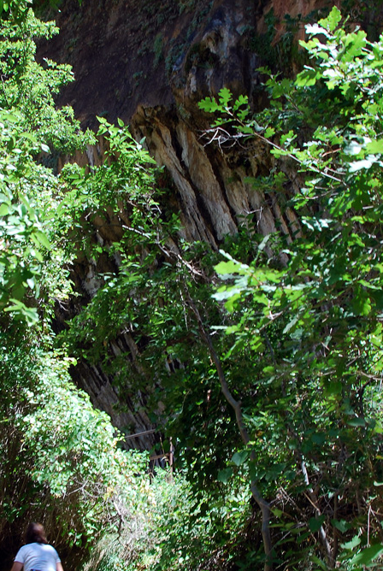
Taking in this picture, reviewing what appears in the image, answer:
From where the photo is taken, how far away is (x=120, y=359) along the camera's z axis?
552cm

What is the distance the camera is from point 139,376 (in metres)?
5.37

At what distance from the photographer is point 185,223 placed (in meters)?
12.3

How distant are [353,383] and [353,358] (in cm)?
37

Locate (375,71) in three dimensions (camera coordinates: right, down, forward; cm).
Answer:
(71, -82, 272)

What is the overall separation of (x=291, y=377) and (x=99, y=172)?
3426 millimetres

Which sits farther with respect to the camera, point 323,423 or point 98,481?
point 98,481

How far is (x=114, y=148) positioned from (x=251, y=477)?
3.54 meters

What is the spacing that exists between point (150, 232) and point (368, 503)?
113 inches

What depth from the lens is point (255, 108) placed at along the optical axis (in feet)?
36.9

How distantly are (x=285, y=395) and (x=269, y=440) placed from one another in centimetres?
33

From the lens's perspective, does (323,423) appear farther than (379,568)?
Yes

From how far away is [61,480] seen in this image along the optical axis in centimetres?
784

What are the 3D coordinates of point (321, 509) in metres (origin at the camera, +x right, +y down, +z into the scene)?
(0.78, 1.36, 4.07)

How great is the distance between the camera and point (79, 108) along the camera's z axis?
16.1 meters

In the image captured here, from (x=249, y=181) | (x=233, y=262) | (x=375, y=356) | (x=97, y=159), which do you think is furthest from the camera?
(x=97, y=159)

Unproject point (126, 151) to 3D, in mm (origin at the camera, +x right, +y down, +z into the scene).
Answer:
(-551, -1129, 5860)

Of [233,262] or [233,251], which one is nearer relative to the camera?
[233,262]

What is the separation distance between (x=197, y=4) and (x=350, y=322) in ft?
42.7

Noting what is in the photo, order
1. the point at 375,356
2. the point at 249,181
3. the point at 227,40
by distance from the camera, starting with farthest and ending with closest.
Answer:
the point at 227,40 → the point at 249,181 → the point at 375,356

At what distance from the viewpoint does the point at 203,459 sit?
4556 millimetres

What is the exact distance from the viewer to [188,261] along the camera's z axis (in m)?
5.12

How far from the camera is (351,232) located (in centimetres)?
253
